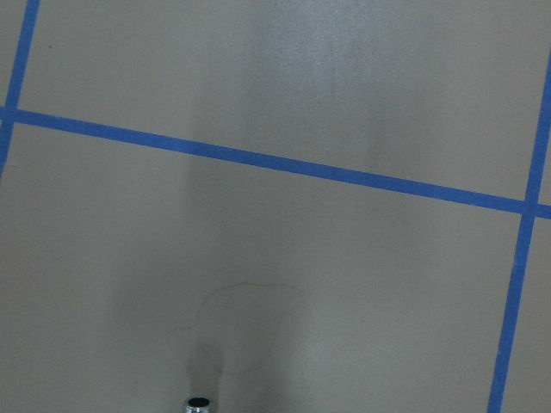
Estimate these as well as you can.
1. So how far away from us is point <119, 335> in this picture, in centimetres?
30.1
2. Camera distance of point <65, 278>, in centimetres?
30.3
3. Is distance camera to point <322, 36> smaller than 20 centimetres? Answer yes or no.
no
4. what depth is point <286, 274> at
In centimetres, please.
30.0
